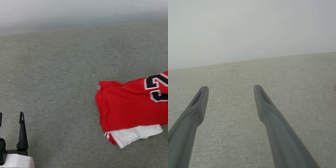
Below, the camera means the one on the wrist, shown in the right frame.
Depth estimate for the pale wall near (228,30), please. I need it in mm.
Close to 510 mm.
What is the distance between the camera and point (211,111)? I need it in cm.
Somewhere near 21.7 cm.
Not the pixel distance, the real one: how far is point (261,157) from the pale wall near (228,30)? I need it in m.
Estimated: 0.512 m.
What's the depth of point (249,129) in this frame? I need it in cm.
It's about 18.8 cm away.
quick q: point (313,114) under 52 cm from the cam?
yes
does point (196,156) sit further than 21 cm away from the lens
no
